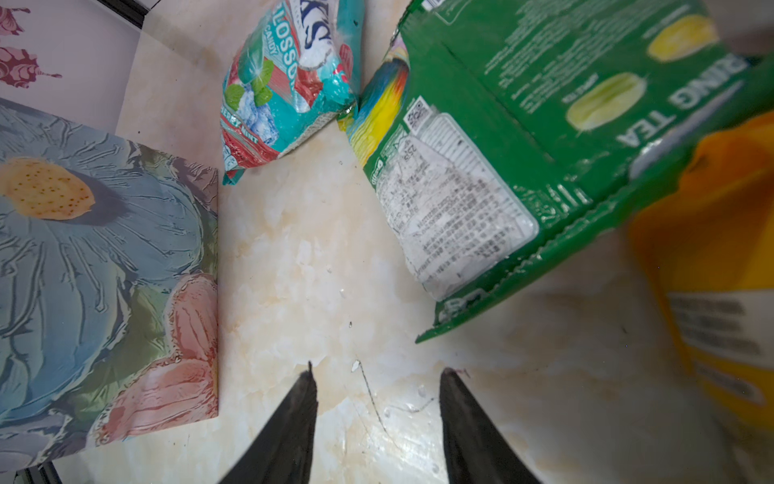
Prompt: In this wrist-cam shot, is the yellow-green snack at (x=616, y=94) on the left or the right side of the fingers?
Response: right

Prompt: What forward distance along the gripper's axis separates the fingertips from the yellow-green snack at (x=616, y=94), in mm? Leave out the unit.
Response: 22

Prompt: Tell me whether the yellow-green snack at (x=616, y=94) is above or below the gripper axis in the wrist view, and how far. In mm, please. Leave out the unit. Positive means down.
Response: -85

